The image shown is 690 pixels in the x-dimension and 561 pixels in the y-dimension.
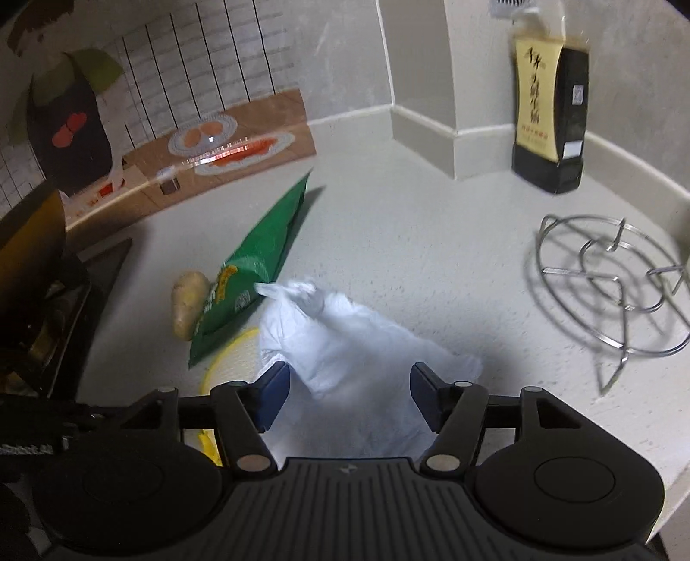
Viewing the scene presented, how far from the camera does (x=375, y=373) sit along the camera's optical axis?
14.8cm

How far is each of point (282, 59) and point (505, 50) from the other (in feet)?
1.042

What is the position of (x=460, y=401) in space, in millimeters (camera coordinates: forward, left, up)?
(82, -31, -31)

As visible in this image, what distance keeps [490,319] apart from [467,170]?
22.8 cm

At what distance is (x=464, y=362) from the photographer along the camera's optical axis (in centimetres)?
17.4

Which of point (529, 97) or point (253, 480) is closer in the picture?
point (253, 480)

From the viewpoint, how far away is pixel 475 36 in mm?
254

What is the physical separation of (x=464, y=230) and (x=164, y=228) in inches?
16.06

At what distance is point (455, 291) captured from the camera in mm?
234

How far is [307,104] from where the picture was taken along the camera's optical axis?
44.5 cm

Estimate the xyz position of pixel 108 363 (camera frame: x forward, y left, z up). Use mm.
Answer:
(239, 230, -68)

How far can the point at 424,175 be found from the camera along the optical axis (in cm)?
38.1

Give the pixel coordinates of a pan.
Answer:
(42,301)

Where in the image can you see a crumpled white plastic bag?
[345, 337]

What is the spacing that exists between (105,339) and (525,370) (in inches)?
14.81

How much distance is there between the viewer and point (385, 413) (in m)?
0.142

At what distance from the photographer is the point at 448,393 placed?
9.4 cm

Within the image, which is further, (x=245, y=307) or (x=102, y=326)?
(x=102, y=326)

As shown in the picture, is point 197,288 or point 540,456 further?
point 197,288
